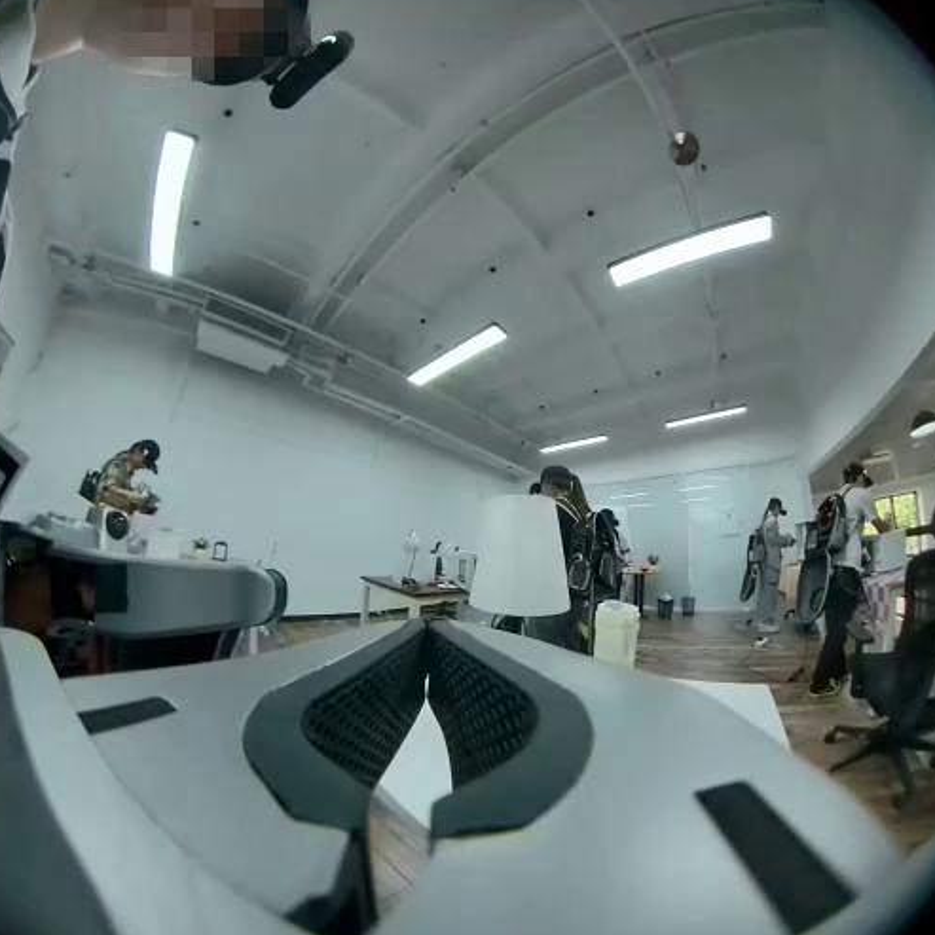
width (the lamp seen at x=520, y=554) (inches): 4.9
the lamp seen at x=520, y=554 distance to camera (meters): 0.379
